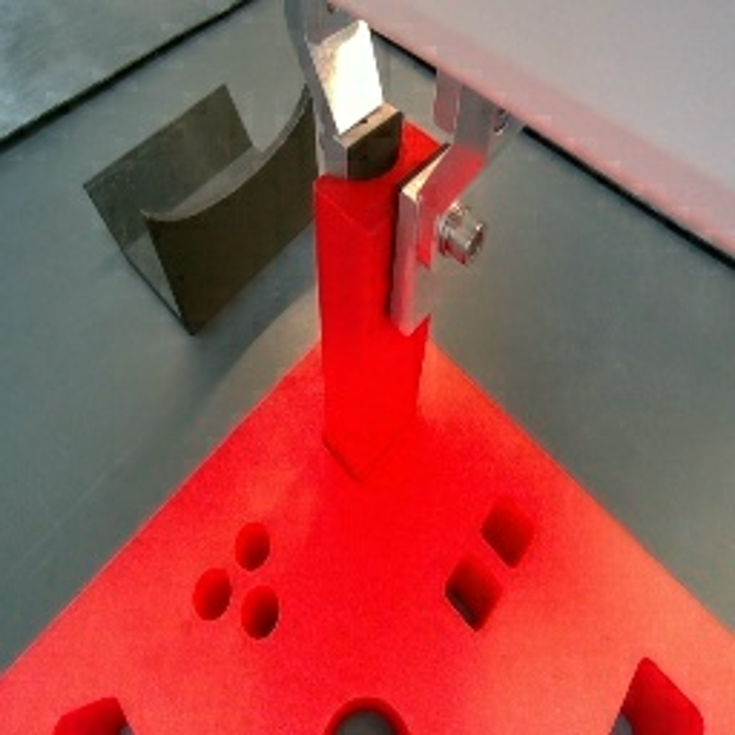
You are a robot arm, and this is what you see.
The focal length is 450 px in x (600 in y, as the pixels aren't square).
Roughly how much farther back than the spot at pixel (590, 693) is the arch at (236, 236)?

Approximately 12 centimeters.

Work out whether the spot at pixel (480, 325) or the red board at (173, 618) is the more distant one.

The spot at pixel (480, 325).

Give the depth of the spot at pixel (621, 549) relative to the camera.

Approximately 18 centimeters.

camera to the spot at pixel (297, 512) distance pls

Approximately 19 centimeters.

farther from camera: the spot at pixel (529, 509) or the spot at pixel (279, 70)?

The spot at pixel (279, 70).

